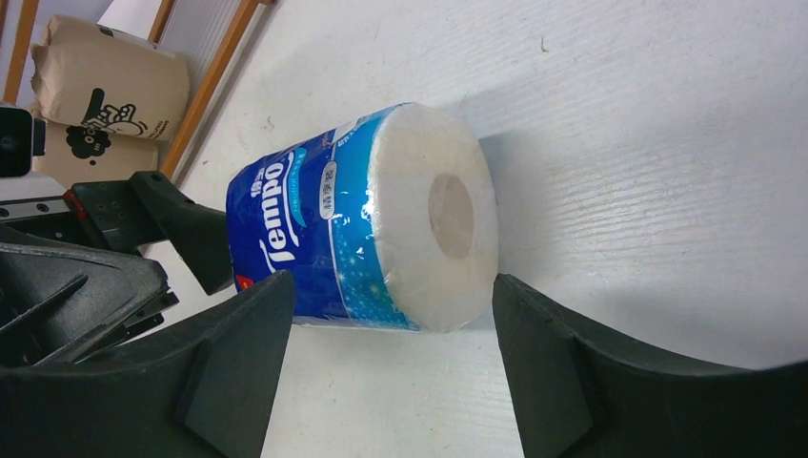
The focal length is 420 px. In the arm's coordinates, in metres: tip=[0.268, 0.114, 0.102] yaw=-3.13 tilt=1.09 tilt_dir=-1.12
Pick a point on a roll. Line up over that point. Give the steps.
Roll: at (363, 209)
Where the gripper would land: (424, 276)
Gap right in the image ≈ -0.012 m
Gap up in the image ≈ 0.025 m
Image right, in the arm's axes = (cos(yaw), sin(yaw)) = (cos(-3.13), sin(-3.13)) = (-1.000, -0.012)
Image up, in the arm's axes = (-sin(yaw), cos(yaw)) = (0.012, -1.000)
Move = gap right · image right + gap up · image up = -0.012 · (-1.000, -0.012) + 0.025 · (0.012, -1.000) = (0.012, -0.025) m
Goal = tip + move = (0.268, 0.114) + (0.012, -0.025) = (0.280, 0.089) m
Length of the move = √(0.012² + (-0.025)²) = 0.028 m
Lined up before the move (within 0.02 m)? 0.028 ≥ 0.02, so no
